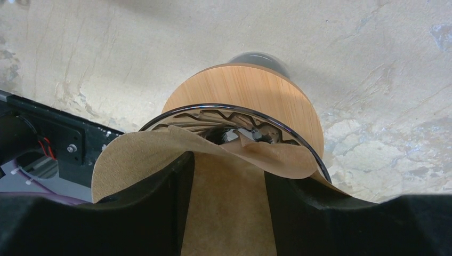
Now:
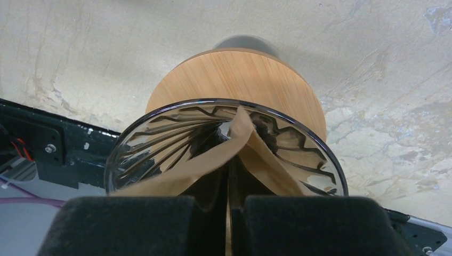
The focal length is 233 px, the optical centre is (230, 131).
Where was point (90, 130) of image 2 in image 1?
[109, 133]
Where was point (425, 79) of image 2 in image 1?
[433, 93]
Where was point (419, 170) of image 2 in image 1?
[431, 187]
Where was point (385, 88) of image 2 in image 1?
[392, 101]
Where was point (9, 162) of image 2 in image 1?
[36, 162]
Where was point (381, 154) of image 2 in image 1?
[390, 168]
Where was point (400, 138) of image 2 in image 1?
[409, 152]
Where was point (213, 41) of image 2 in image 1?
[225, 53]
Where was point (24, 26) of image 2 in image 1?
[60, 38]
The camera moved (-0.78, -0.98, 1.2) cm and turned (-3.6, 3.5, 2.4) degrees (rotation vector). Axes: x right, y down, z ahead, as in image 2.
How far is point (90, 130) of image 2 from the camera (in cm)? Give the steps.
In image 1: (109, 133)
Lens distortion: small
Without the rotation = (109, 133) rotated by (3.6, -3.5, -2.4) degrees = (90, 124)
Disparity in y = 124 - 130 = -6 px, too small to triangulate
Estimated depth: about 33.0 cm
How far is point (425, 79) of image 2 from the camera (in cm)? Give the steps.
In image 1: (433, 93)
Lens distortion: small
Without the rotation = (433, 93) rotated by (3.6, -3.5, -2.4) degrees = (410, 72)
Disparity in x = 410 - 425 = -15 px
Pixels from centre = 410 - 230 = 180 px
Depth = (focal length * move right - pixels from centre * move ahead) / disparity = (233 * (-0.78) - 180 * 1.2) / (-15) = (-181.74 - 216) / (-15) = -397.74 / (-15) = 26.5 cm
